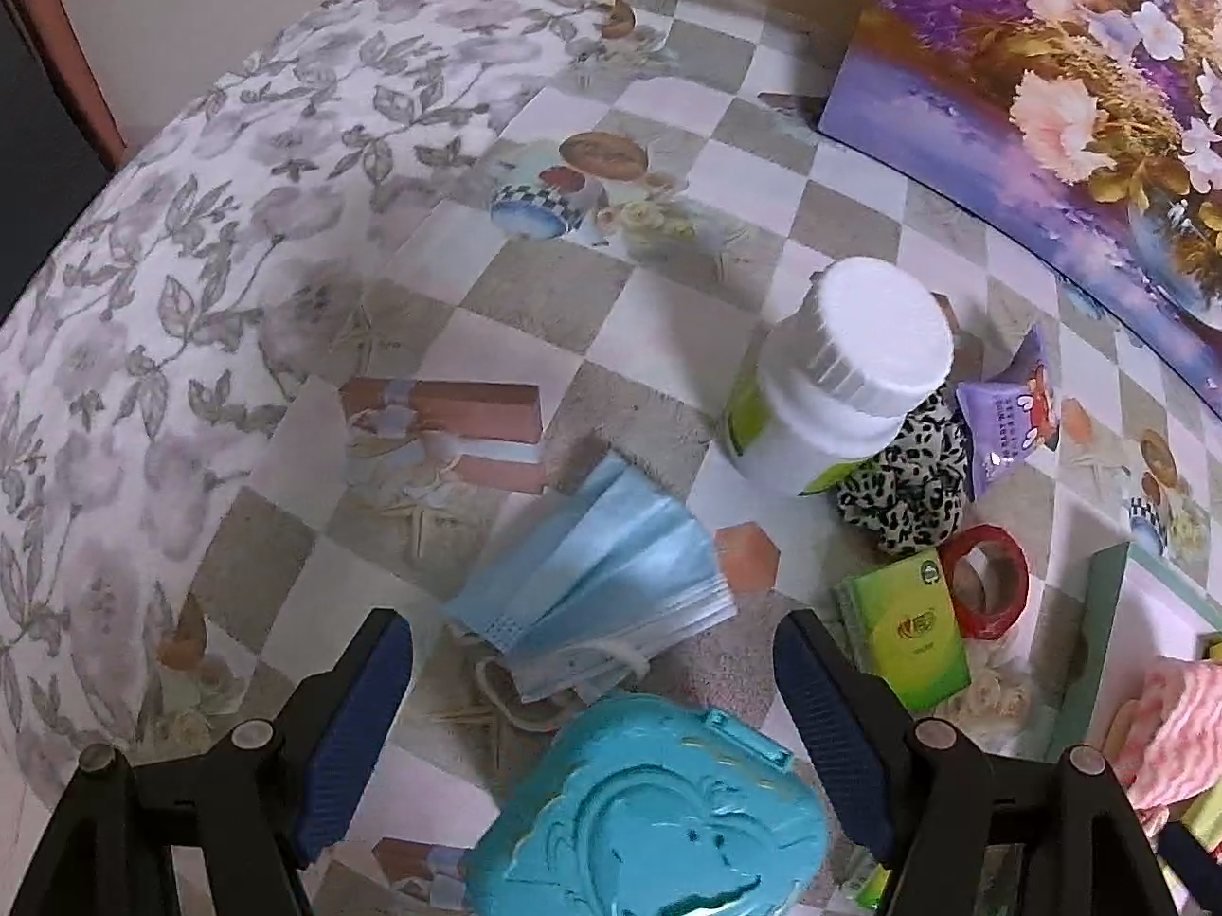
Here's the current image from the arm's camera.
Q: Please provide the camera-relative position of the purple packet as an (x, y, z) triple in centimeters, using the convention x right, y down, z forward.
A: 20.1, -2.6, 22.4
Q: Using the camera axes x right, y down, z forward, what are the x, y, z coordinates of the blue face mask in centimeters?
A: 0.9, 3.9, 20.3
